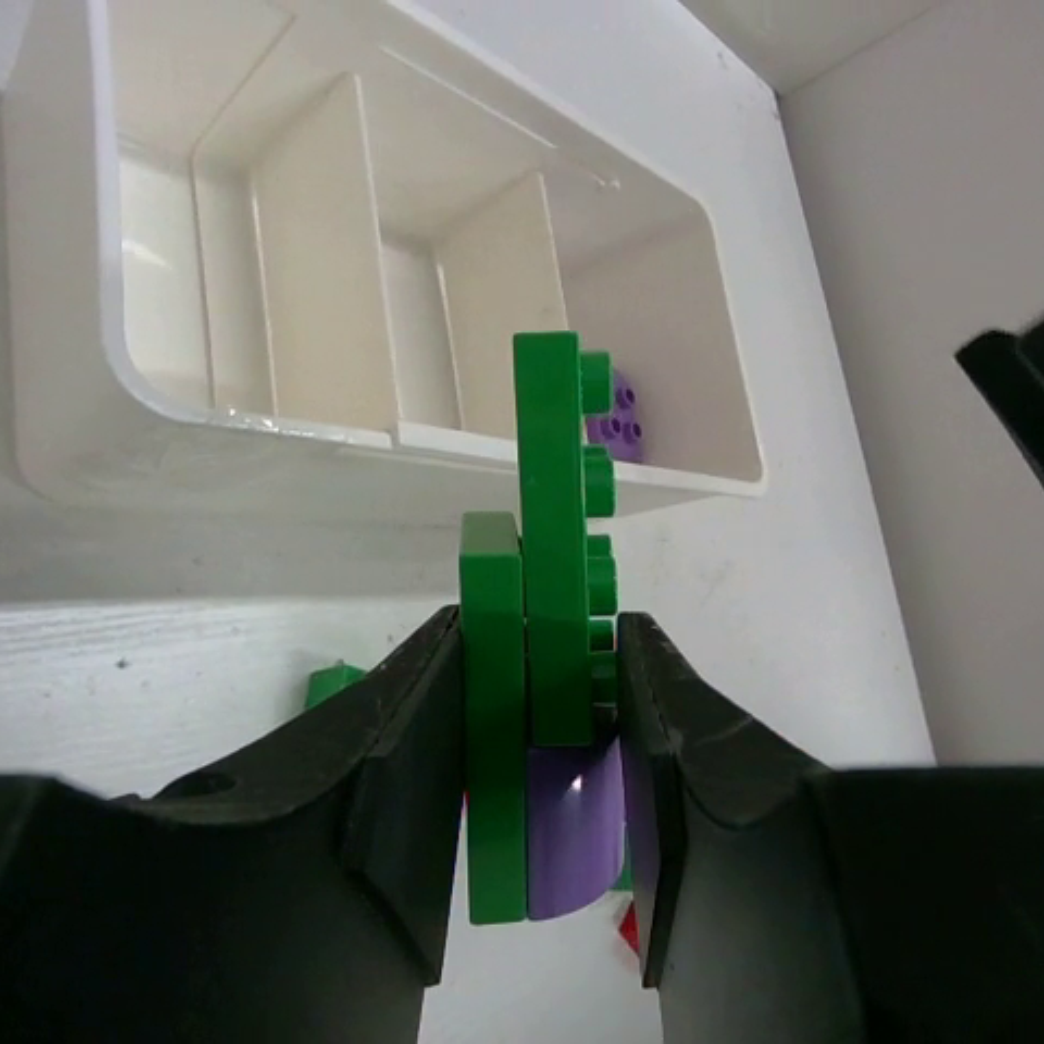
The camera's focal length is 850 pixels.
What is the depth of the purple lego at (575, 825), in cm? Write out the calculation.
Real span ≈ 2.7 cm
Opposite edges: (575, 749), (575, 910)
Span in pixels = 910 - 749 = 161 px
Depth = focal length * real span / span in pixels = 850 * 2.7 / 161 = 14.3 cm
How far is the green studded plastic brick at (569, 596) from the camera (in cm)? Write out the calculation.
Real span ≈ 6.2 cm
Opposite edges: (561, 334), (575, 745)
Span in pixels = sqrt((575 - 561)^2 + (745 - 334)^2) = 411 px
Depth = focal length * real span / span in pixels = 850 * 6.2 / 411 = 12.8 cm
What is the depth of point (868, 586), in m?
0.692
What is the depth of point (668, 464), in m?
0.383
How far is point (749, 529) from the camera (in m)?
0.547
